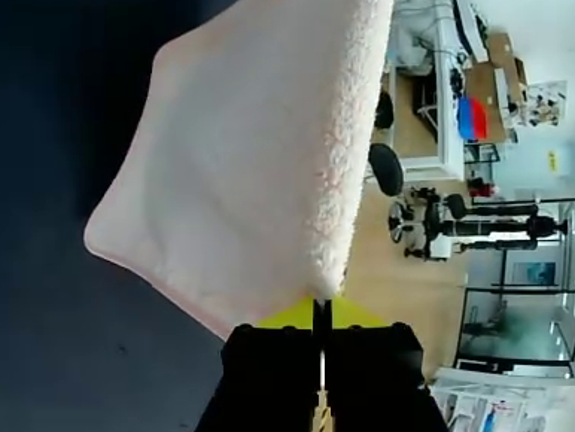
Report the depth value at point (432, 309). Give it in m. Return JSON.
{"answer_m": 3.2}
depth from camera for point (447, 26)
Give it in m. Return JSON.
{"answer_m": 1.6}
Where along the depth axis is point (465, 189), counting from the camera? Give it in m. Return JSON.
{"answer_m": 4.0}
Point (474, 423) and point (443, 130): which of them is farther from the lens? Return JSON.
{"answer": "point (474, 423)"}
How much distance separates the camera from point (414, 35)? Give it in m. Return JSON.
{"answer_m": 2.2}
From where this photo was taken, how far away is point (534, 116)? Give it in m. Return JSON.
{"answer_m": 3.0}
